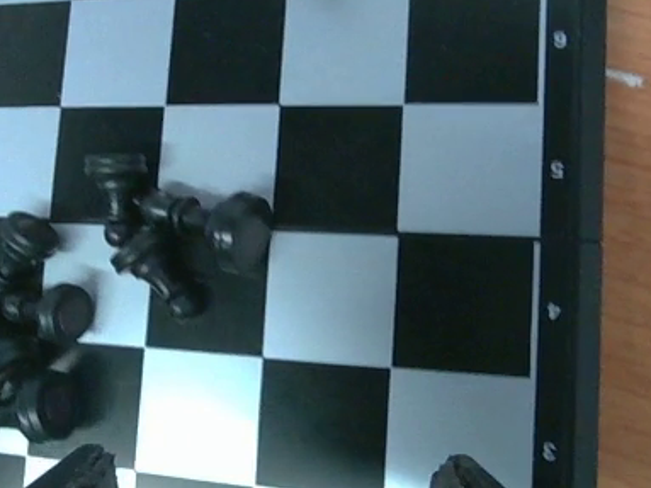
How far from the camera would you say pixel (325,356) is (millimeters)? 163 millimetres
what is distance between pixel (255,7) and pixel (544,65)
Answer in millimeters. 75 millimetres
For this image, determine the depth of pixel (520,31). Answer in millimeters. 166 millimetres
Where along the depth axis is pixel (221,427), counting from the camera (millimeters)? 165 millimetres
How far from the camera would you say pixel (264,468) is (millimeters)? 162 millimetres
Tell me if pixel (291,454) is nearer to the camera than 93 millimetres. no
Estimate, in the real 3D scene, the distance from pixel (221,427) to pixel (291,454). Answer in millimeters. 19 millimetres
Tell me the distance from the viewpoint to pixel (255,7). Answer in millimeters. 176 millimetres
